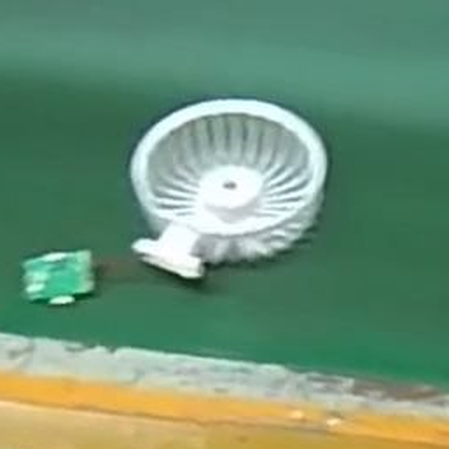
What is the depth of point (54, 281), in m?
0.596
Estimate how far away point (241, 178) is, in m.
0.601
